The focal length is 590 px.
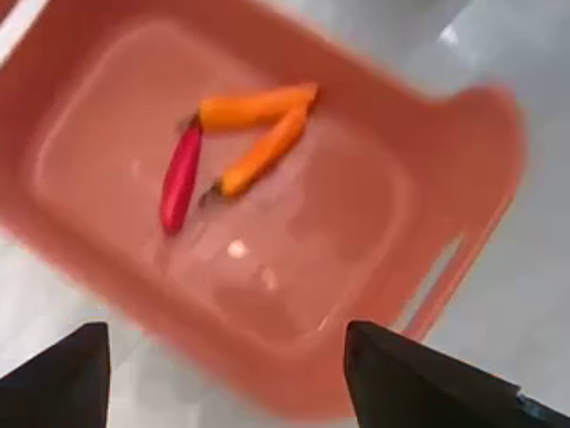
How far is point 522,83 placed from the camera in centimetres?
31.5

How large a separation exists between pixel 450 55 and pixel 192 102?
0.130 m

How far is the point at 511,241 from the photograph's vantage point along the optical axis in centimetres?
29.9

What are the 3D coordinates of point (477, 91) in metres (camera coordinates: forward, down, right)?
(0.234, -0.044, 0.069)

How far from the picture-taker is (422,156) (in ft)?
0.916

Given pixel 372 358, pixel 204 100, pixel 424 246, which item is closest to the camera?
pixel 372 358

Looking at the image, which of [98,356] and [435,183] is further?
[435,183]

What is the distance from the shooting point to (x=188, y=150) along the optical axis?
0.281 meters

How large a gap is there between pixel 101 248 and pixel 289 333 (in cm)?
9.8

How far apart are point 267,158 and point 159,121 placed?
2.31 inches

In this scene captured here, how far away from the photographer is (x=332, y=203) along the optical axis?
0.953ft

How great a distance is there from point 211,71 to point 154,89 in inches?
1.20

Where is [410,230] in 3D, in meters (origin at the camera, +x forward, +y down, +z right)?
(0.287, 0.008, 0.056)

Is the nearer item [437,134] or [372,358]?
[372,358]

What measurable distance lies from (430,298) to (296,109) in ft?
0.369

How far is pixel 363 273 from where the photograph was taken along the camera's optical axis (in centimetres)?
28.6

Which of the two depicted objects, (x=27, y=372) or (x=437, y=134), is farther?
(x=437, y=134)

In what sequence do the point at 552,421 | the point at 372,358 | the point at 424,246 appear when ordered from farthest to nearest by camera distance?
the point at 424,246, the point at 372,358, the point at 552,421

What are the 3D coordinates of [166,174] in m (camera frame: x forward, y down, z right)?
(0.281, -0.019, -0.058)

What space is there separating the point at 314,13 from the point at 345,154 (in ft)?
0.253

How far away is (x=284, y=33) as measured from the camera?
26.5cm

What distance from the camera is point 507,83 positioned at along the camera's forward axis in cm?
31.4

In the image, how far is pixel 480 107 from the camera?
23.7 cm
